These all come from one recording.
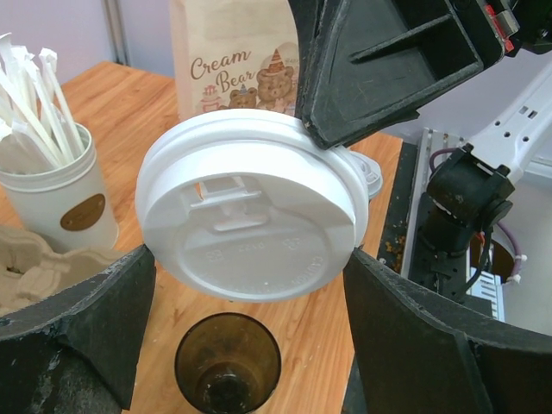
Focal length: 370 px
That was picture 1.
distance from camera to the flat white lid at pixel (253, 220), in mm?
approximately 127 mm
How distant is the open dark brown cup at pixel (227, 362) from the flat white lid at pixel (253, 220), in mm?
approximately 307 mm
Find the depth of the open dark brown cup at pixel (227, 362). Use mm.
approximately 386 mm
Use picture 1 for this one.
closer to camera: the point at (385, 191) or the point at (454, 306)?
the point at (454, 306)
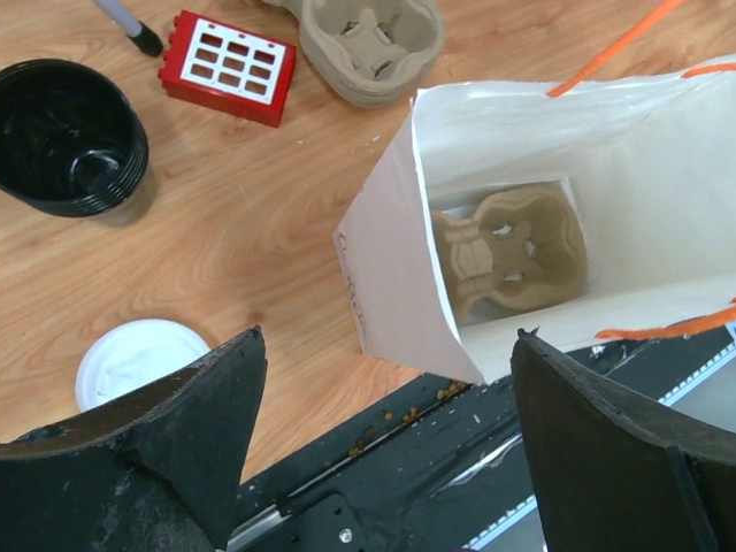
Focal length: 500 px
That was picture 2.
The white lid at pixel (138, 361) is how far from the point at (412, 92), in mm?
approximately 337 mm
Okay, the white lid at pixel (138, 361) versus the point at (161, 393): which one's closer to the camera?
the point at (161, 393)
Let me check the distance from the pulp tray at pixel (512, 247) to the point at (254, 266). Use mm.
approximately 241 mm
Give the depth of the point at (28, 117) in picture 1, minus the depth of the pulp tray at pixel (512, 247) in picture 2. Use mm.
-99 mm
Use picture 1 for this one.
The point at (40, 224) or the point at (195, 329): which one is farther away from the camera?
the point at (40, 224)
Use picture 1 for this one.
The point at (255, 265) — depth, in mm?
approximately 143 mm
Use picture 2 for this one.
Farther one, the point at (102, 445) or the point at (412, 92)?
the point at (412, 92)
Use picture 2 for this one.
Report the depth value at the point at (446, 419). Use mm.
approximately 450 mm
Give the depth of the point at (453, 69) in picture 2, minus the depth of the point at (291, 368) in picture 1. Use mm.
90 mm
